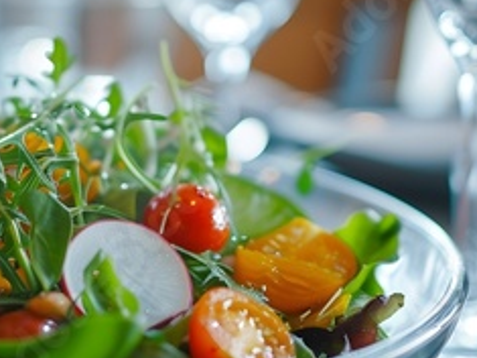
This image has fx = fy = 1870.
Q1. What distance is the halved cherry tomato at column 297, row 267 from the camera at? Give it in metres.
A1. Somewhere near 0.53 m.

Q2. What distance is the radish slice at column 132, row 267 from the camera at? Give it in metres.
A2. Somewhere near 0.50 m.

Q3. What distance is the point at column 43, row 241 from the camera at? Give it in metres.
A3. Somewhere near 0.50 m.

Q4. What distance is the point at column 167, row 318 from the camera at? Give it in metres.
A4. Somewhere near 0.50 m.

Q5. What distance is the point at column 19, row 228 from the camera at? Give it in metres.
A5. Somewhere near 0.51 m.

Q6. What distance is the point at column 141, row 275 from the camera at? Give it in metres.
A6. Somewhere near 0.50 m.

